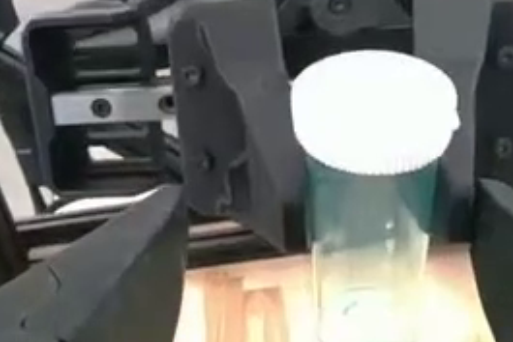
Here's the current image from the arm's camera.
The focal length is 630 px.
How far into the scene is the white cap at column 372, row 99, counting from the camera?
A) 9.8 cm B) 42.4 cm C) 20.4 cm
A) 9.8 cm
